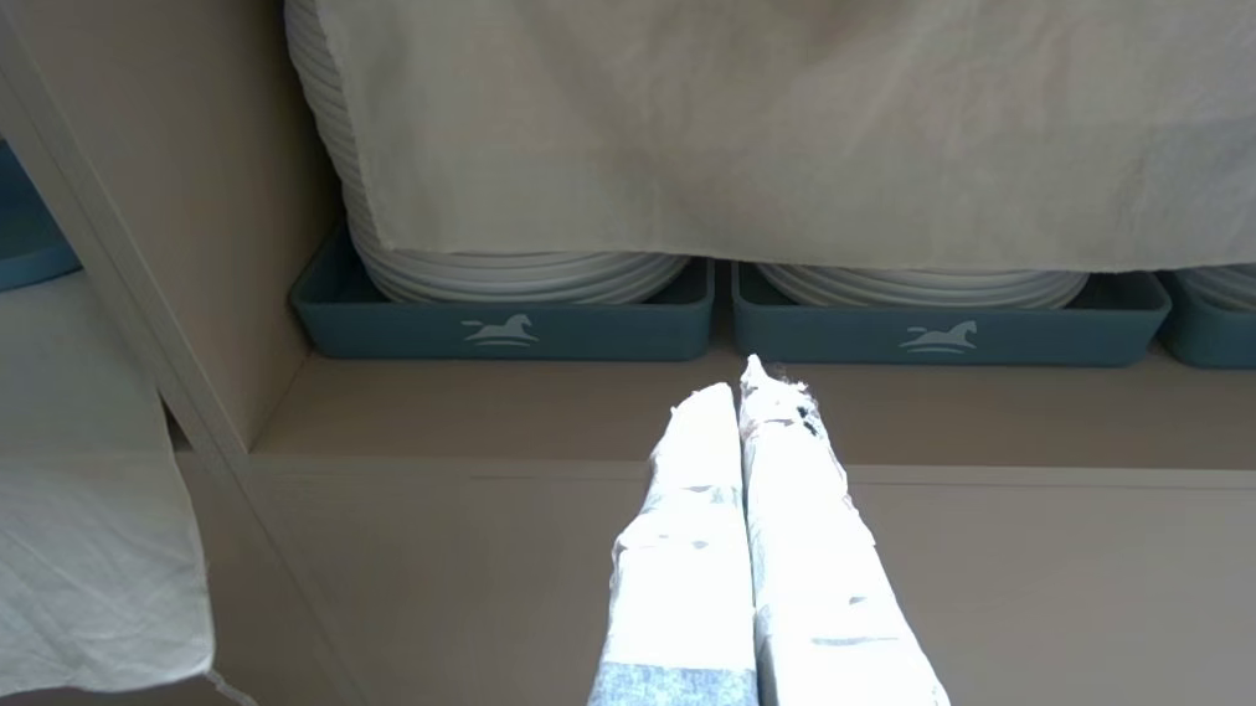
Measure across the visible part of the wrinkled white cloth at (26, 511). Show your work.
Physical size: about 22.2 cm
Edges: (5, 291), (44, 686)
Apparent size = sqrt((44 - 5)^2 + (686 - 291)^2) = 397 px
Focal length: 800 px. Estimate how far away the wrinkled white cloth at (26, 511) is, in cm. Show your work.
Depth = focal length * physical size / apparent size = 800 * 22.2 / 397 = 44.7 cm
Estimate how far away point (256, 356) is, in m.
0.445
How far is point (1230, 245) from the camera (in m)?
0.424
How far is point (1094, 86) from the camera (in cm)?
37.0
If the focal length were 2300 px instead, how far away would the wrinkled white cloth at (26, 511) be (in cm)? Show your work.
Depth = focal length * physical size / apparent size = 2300 * 22.2 / 397 = 128.6 cm
